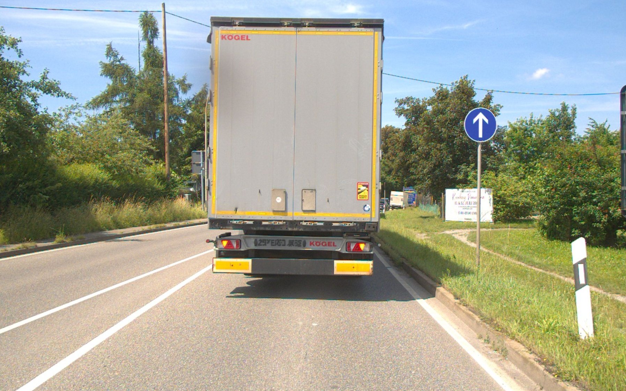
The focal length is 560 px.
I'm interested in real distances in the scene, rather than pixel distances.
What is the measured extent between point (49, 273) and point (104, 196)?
13427 millimetres

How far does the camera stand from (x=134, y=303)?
314 inches

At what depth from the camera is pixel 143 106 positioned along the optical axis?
1512 inches

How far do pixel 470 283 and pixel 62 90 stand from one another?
13.9 m

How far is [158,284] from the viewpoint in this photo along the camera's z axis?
9571 millimetres

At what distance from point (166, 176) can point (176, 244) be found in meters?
16.9

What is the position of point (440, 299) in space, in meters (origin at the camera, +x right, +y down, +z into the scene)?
(1.94, 1.51, 8.61)

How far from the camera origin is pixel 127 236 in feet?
65.4

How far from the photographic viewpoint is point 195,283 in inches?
386

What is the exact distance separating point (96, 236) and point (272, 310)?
42.5 feet

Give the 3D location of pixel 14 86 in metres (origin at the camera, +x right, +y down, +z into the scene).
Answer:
(-8.85, -3.09, 16.83)

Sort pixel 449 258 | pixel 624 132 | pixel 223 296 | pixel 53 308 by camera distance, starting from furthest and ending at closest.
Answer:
pixel 624 132, pixel 449 258, pixel 223 296, pixel 53 308

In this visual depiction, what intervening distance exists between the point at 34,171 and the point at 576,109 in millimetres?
40654

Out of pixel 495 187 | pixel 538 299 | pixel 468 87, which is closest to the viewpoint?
pixel 538 299

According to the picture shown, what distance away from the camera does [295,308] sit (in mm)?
7683

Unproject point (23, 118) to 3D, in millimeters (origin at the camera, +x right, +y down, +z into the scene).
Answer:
(-8509, -2151, 16701)

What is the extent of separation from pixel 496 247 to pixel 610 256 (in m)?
3.84

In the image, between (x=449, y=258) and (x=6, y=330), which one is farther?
(x=449, y=258)

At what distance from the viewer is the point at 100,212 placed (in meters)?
21.6

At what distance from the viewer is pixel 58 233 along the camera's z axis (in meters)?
18.2

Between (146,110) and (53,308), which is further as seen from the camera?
(146,110)

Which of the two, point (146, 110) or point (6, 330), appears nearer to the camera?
point (6, 330)

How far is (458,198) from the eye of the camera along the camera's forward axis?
1263 inches
